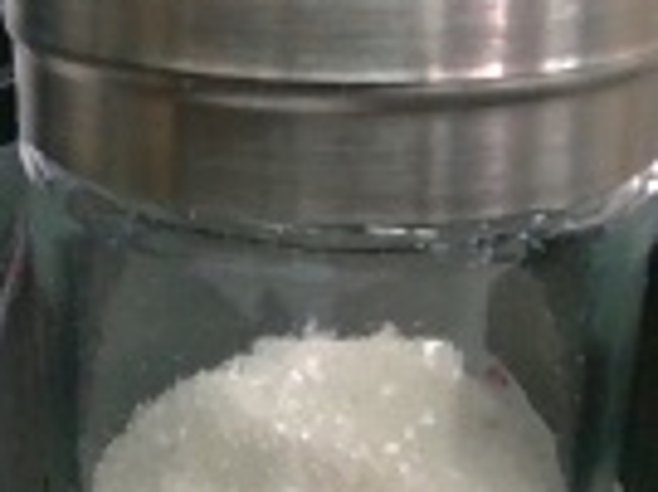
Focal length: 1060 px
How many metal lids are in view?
Just one
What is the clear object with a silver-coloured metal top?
It is a glass jar with a metal lid.
How far is the jar near (329, 382) away from pixel (329, 114) (inches)? Leave out the unit.
0.6
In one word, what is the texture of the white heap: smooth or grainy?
Grainy
